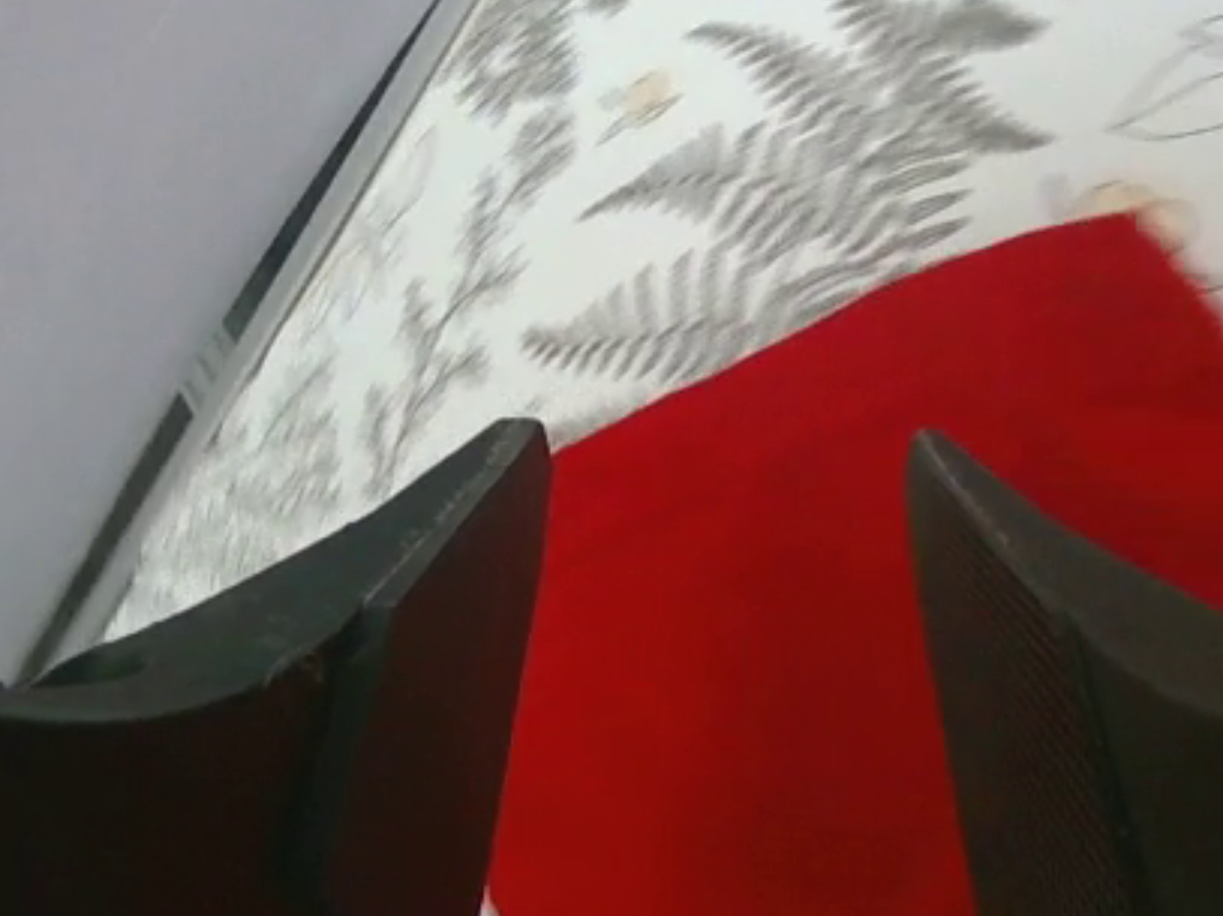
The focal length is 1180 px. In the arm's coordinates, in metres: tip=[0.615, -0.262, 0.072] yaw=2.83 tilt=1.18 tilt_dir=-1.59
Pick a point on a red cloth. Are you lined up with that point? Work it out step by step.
Red cloth: at (728, 836)
Going straight down, the gripper lands at: (902, 474)
Error right in the image ≈ -0.034 m
Error up in the image ≈ -0.058 m
Image right, in the arm's axes = (cos(yaw), sin(yaw)) = (cos(2.83), sin(2.83)) = (-0.952, 0.307)
Image up, in the arm's axes = (-sin(yaw), cos(yaw)) = (-0.307, -0.952)
Move = error right * image right + error up * image up = -0.034 * (-0.952, 0.307) + (-0.058) * (-0.307, -0.952) = (0.050, 0.045) m
Target = tip + move = (0.615, -0.262) + (0.050, 0.045) = (0.665, -0.217) m
Length of the move = sqrt(0.050^2 + 0.045^2) = 0.067 m
Lined up (within 0.02 m)? 0.067 >= 0.02, so no
